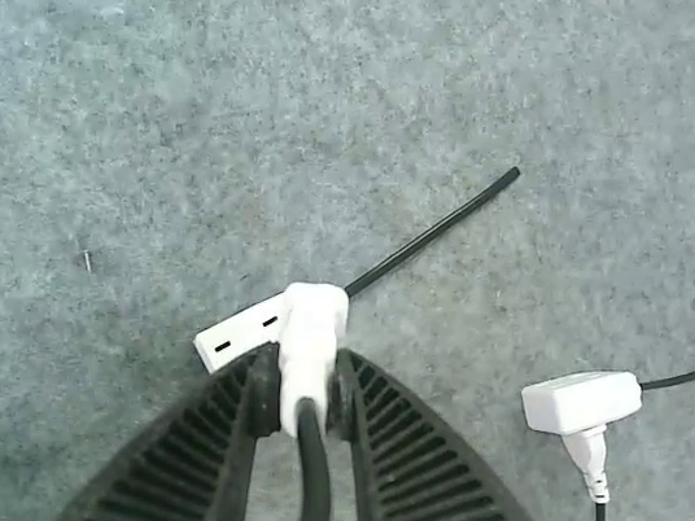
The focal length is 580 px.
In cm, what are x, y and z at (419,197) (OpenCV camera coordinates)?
(3.5, -3.1, 28.6)

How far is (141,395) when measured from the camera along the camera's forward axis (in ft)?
0.795

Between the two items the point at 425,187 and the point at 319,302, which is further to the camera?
the point at 425,187

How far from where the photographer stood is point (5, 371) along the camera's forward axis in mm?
231

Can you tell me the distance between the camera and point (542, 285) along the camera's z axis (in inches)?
11.74

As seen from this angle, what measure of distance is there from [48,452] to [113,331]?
0.173 feet

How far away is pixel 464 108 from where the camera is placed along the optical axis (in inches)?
11.76

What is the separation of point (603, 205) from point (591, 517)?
16.0 centimetres

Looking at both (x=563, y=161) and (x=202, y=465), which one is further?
(x=563, y=161)

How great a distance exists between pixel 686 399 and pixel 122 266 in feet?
0.960

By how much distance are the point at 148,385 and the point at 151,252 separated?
2.21 inches

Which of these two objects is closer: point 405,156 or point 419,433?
point 419,433

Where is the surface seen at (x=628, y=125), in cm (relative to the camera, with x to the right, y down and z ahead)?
(15.4, -7.4, 32.4)

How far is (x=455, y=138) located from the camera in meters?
0.295

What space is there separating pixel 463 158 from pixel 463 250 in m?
0.047

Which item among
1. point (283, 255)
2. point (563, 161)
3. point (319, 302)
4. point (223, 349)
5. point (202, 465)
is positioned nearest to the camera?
point (202, 465)

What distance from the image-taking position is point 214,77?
0.267 meters

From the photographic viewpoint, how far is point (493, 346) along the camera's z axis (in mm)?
287

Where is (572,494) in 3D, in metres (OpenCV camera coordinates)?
(0.111, 0.116, 0.288)

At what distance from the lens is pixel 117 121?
254 mm

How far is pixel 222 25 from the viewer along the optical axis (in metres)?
0.271

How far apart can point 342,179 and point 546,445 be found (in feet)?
0.538

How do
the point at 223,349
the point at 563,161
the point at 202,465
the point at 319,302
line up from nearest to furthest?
the point at 202,465, the point at 319,302, the point at 223,349, the point at 563,161
